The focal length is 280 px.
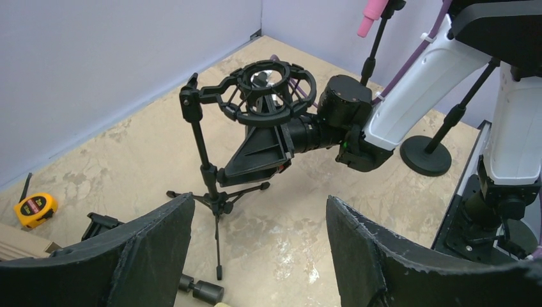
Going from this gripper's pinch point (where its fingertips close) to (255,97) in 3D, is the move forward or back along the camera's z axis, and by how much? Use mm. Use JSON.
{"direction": "forward", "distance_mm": 136}

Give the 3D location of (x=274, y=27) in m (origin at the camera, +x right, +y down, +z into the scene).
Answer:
(-0.003, -0.433, 0.927)

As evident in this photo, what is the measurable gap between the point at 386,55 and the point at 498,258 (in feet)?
1.745

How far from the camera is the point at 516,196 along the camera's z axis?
16.30 inches

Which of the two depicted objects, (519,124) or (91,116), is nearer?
(519,124)

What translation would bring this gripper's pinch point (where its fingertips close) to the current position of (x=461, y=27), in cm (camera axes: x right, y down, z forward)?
(18.5, -14.6, 11.0)

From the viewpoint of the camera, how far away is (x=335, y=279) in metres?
0.451

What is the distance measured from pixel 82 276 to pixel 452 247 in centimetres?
56.4

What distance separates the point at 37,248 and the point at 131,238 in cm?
30.8

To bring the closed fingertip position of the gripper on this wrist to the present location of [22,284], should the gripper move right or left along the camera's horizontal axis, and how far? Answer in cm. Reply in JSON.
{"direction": "left", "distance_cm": 3.5}

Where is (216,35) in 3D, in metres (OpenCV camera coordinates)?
(-0.176, -0.358, 0.814)

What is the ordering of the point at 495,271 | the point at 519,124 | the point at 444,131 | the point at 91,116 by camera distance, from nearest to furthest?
1. the point at 495,271
2. the point at 519,124
3. the point at 444,131
4. the point at 91,116

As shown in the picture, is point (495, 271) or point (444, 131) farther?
point (444, 131)

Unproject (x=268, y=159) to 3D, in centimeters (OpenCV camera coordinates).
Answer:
(-0.9, 0.5, 36.7)

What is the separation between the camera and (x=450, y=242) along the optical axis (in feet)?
1.587

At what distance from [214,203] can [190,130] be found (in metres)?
0.262

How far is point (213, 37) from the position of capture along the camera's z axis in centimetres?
80.8

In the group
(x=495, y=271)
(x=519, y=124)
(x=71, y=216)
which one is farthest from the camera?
(x=71, y=216)

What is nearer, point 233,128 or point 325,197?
point 325,197

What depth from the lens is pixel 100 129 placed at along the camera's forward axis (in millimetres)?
642

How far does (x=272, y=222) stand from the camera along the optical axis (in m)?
0.510

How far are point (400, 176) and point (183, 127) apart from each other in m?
0.503

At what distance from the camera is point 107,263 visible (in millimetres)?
69

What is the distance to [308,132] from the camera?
407 mm

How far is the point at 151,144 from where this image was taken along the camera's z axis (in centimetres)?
61.7

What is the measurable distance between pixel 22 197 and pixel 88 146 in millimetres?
150

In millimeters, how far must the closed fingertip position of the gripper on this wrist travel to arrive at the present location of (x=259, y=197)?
398
